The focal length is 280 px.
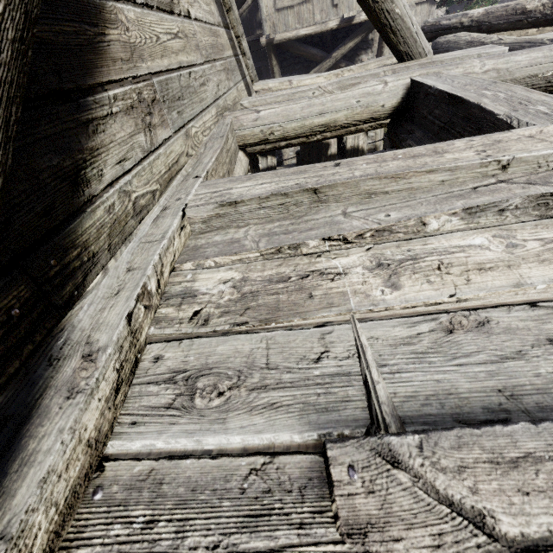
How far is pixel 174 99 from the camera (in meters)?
2.09

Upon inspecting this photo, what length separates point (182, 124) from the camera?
2.17 metres

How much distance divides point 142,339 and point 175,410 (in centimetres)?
34

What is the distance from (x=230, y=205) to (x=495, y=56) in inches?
144

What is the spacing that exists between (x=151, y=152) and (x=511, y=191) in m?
1.90

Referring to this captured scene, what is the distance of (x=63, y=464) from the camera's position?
0.67 metres

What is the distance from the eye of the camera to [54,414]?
0.73 meters

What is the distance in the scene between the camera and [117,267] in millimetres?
1190

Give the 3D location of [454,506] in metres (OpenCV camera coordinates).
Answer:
(0.35, 0.46, 0.55)

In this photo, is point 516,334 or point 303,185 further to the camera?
point 303,185

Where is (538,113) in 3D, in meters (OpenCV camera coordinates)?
(1.71, -1.06, 1.80)

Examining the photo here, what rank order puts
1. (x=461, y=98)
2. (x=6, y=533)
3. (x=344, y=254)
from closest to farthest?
1. (x=6, y=533)
2. (x=344, y=254)
3. (x=461, y=98)

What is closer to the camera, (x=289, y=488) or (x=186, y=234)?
(x=289, y=488)

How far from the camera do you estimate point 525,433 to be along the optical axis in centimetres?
61

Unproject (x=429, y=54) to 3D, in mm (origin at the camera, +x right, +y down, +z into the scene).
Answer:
(2442, -3529, 4402)

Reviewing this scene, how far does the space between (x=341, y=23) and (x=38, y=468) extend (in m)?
14.3

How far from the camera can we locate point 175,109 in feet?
6.84

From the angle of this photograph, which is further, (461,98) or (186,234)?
(461,98)

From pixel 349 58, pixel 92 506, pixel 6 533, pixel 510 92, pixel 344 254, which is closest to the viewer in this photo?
pixel 6 533

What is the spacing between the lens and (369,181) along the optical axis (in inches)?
58.3

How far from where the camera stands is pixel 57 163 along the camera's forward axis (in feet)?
3.32

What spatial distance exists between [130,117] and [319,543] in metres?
1.92

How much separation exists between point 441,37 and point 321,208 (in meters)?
7.25
